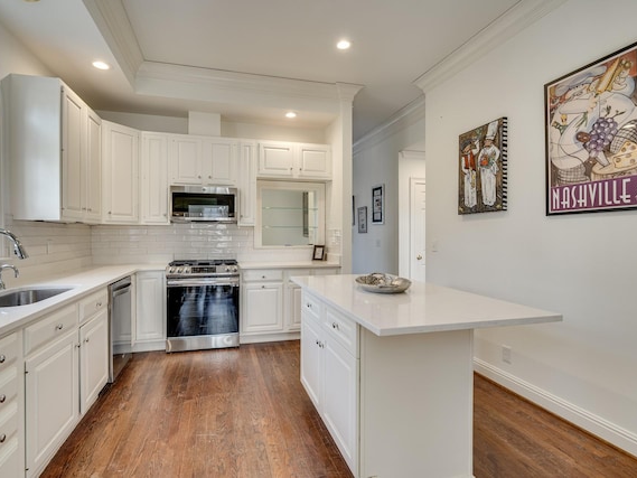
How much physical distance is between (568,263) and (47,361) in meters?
3.12

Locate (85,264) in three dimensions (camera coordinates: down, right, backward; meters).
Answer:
(0.28, -2.53, -3.60)

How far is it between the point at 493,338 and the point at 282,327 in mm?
2139

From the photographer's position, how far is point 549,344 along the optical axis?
241cm

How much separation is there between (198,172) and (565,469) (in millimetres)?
3879

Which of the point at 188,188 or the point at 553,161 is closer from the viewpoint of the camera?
the point at 553,161

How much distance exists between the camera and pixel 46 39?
2457mm

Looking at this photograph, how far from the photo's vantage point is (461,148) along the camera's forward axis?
10.4 feet

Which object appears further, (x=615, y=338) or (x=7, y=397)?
(x=615, y=338)

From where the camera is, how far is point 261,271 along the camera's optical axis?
3.80m

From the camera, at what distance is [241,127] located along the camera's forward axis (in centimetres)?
432

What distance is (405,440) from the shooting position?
1619 mm

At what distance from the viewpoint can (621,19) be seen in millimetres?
1980

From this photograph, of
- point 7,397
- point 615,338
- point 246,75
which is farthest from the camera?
point 246,75

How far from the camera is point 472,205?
3041mm

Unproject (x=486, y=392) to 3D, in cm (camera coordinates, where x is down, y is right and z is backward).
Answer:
(121, 132, -271)

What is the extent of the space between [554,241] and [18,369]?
10.3 feet

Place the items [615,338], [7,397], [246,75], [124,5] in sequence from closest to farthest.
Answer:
[7,397], [615,338], [124,5], [246,75]

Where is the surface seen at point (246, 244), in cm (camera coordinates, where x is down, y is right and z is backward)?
(7, -92, -431)

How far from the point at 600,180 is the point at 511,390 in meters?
1.68

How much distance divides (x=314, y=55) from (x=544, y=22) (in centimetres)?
182

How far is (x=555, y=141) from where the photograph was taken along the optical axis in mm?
2321

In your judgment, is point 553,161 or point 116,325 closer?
point 553,161
